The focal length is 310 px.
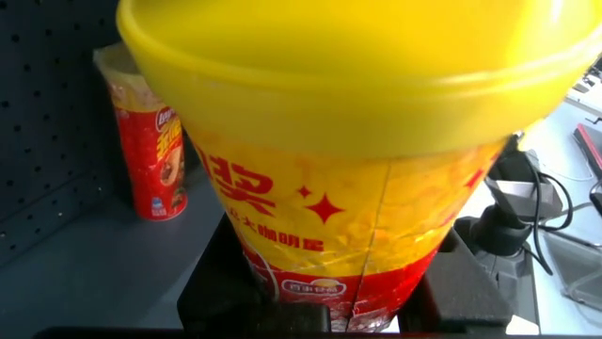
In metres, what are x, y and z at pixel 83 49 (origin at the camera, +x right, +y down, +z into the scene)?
(-0.189, -0.107, 0.267)

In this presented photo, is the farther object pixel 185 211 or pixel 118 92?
pixel 185 211

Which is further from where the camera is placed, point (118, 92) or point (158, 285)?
point (158, 285)

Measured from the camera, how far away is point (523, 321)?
366mm

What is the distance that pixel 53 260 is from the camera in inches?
12.01

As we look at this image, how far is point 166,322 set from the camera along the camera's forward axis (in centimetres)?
29.7

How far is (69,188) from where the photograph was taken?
31.5 cm

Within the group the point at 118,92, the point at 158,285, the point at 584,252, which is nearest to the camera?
the point at 118,92

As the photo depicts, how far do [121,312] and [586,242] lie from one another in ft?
3.461

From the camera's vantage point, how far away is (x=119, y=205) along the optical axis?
1.213 feet

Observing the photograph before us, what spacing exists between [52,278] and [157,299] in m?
0.099

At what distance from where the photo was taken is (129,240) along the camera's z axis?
343mm

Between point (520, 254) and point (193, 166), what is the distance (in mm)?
474

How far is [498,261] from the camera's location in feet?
1.384

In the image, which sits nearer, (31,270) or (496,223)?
(31,270)

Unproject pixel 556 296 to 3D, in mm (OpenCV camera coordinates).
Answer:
(576, 277, 694)

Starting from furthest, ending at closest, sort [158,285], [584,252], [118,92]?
[584,252]
[158,285]
[118,92]

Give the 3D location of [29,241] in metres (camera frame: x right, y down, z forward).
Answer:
(-0.264, 0.067, 0.299)

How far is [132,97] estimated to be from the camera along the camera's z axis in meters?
0.233

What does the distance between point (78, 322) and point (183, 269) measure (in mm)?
99

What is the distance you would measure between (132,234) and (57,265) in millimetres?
70

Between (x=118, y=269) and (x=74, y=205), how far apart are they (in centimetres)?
8.5

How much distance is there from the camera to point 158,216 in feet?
1.189
